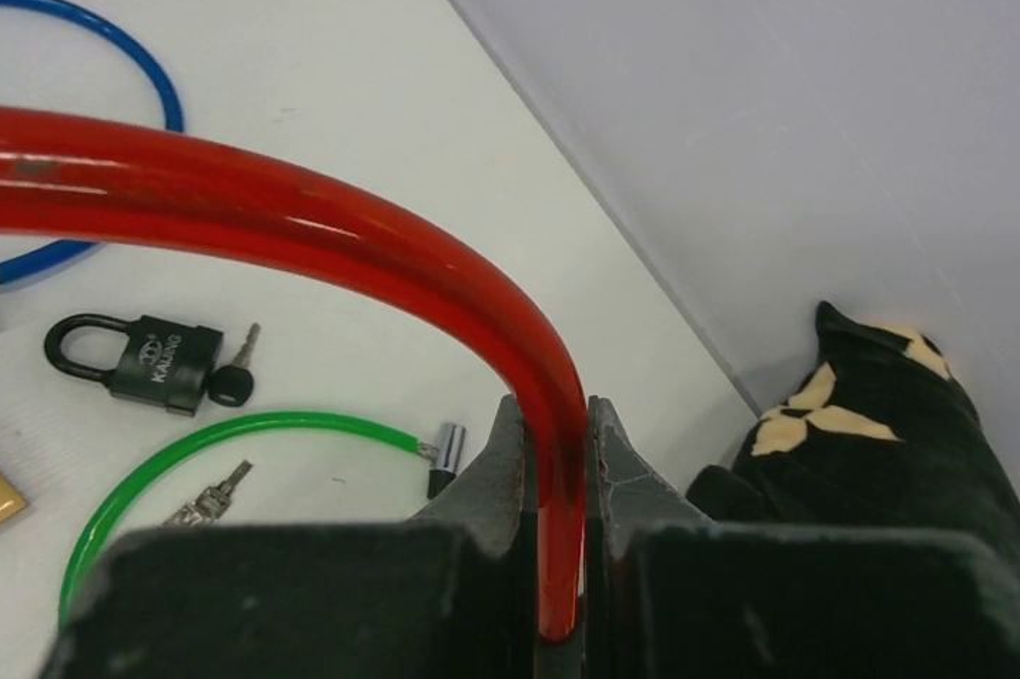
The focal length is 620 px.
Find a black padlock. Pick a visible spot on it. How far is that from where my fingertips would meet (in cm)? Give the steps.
Where the fingertips would meet: pixel (565, 408), depth ~ 15.0 cm
Black padlock: pixel (169, 357), depth ~ 37.9 cm
Ahead = object depth - fingertip depth = 37.9 - 15.0 = 22.9 cm
Right of the fingertips ~ -24.8 cm
Down from the fingertips ~ -0.5 cm
Total distance = sqrt(ahead**2 + right**2 + down**2) = sqrt(22.9**2 + (-24.8)**2 + (-0.5)**2) = 33.8 cm
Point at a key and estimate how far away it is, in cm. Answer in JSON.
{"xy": [233, 383], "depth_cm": 41.1}
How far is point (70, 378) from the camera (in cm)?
37.0
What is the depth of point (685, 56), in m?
0.573
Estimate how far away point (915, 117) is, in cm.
48.9
